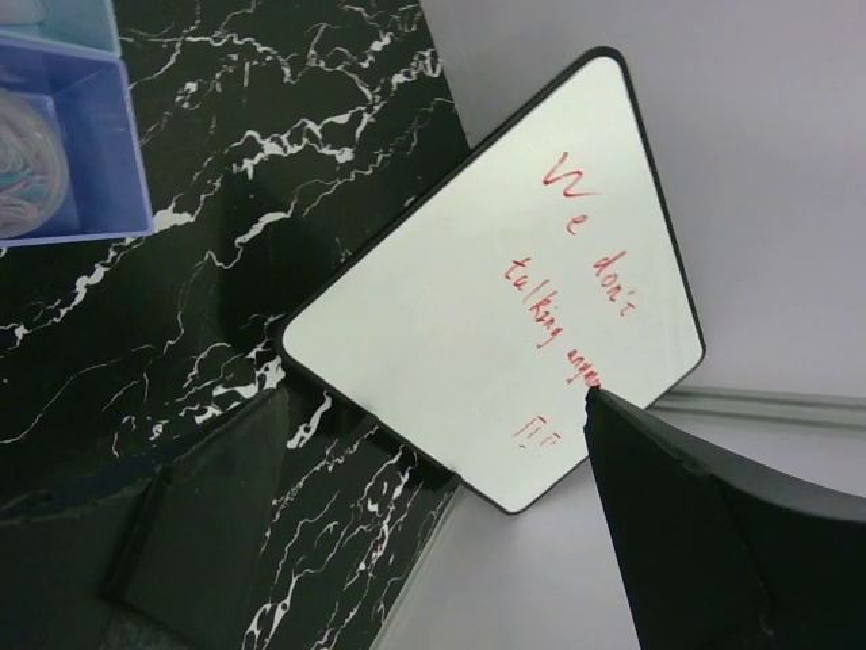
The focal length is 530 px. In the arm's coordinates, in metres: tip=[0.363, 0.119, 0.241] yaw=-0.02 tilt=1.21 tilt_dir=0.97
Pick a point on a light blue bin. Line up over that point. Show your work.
Light blue bin: pixel (76, 87)
Where the gripper would land: (87, 377)
Error right in the picture ≈ -0.024 m
Error up in the picture ≈ 0.135 m
Picture right, in the arm's axes = (cos(yaw), sin(yaw)) = (cos(-0.02), sin(-0.02)) = (1.000, -0.020)
Picture up, in the arm's axes = (-sin(yaw), cos(yaw)) = (0.020, 1.000)
Move = error right × picture right + error up × picture up = -0.024 × (1.000, -0.020) + 0.135 × (0.020, 1.000) = (-0.021, 0.135) m
Target = tip + move = (0.363, 0.119) + (-0.021, 0.135) = (0.342, 0.254) m
Length of the move = √((-0.021)² + 0.135²) = 0.137 m
Already lined up (within 0.02 m)? 0.137 ≥ 0.02, so no
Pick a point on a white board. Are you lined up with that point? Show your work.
White board: pixel (528, 287)
Where the gripper would land: (87, 377)
Error right in the picture ≈ 0.264 m
Error up in the picture ≈ 0.060 m
Picture right, in the arm's axes = (cos(yaw), sin(yaw)) = (cos(-0.02), sin(-0.02)) = (1.000, -0.020)
Picture up, in the arm's axes = (-sin(yaw), cos(yaw)) = (0.020, 1.000)
Move = error right × picture right + error up × picture up = 0.264 × (1.000, -0.020) + 0.060 × (0.020, 1.000) = (0.265, 0.055) m
Target = tip + move = (0.363, 0.119) + (0.265, 0.055) = (0.628, 0.174) m
Length of the move = √(0.265² + 0.055²) = 0.271 m
Lined up (within 0.02 m)? 0.271 ≥ 0.02, so no
